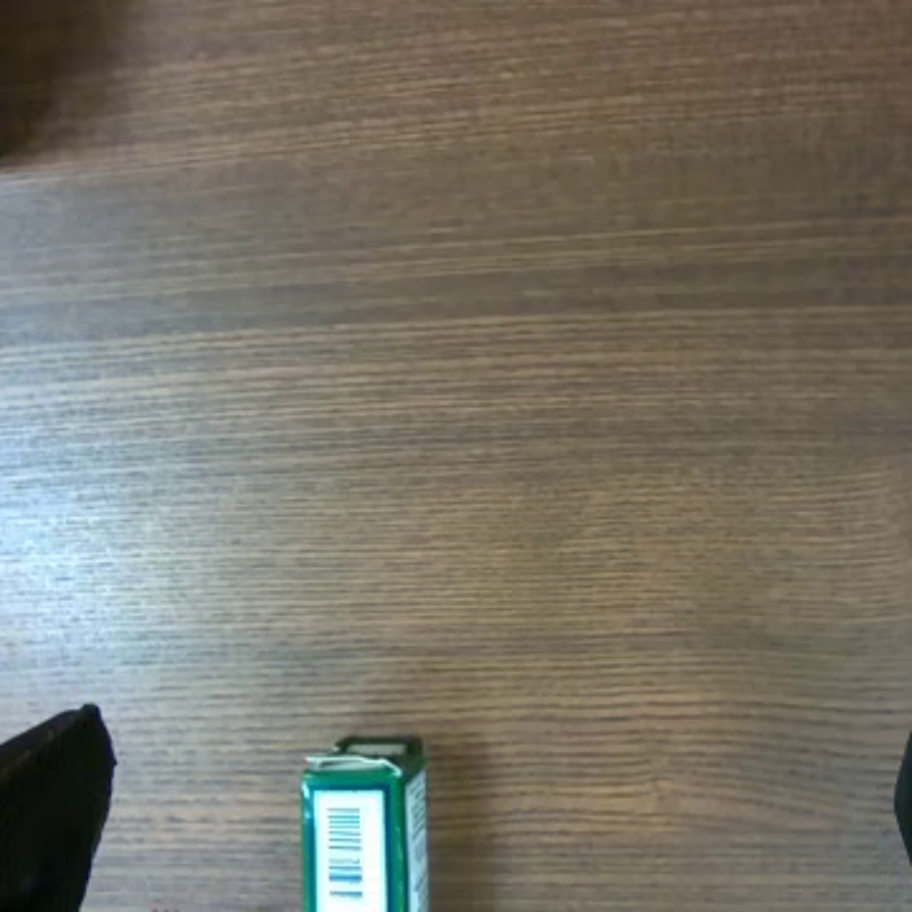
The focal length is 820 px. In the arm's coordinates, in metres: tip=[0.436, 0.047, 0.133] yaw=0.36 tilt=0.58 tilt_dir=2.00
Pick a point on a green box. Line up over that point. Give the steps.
Green box: pixel (368, 776)
Where the gripper would land: (527, 649)
Offset right in the picture ≈ -0.038 m
Offset up in the picture ≈ -0.028 m
Picture right, in the arm's axes = (cos(yaw), sin(yaw)) = (cos(0.36), sin(0.36)) = (0.936, 0.352)
Picture up, in the arm's axes = (-sin(yaw), cos(yaw)) = (-0.352, 0.936)
Move = offset right × picture right + offset up × picture up = -0.038 × (0.936, 0.352) + (-0.028) × (-0.352, 0.936) = (-0.026, -0.040) m
Target = tip + move = (0.436, 0.047) + (-0.026, -0.040) = (0.410, 0.007) m
Distance to move = √((-0.026)² + (-0.040)²) = 0.048 m
Lined up before moving (within 0.02 m)? 0.048 ≥ 0.02, so no
